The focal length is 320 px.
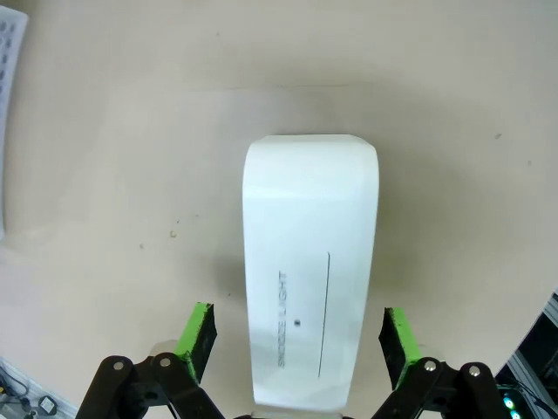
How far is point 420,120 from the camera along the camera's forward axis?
0.474ft

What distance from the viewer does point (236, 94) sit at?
15.8cm

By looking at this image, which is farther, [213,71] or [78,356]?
[78,356]

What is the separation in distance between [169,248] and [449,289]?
0.583 feet

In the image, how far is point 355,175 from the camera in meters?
0.11

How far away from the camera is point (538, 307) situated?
0.531 ft

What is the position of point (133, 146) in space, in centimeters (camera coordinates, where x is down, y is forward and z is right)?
(-4.5, 17.8, -8.6)

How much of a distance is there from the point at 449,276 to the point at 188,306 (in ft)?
0.56

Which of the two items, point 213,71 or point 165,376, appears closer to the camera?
point 165,376

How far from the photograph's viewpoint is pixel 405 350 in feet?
0.33

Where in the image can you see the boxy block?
(309,219)

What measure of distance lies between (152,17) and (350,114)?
125 millimetres

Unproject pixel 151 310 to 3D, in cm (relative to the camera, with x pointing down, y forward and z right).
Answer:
(6.8, 22.1, -9.2)

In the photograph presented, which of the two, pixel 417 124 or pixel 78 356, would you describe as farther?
pixel 78 356

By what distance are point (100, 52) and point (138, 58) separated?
2.9 cm

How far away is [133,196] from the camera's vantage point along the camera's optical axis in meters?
0.19

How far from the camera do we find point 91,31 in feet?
0.49

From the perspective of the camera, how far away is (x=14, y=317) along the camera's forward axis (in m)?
0.29
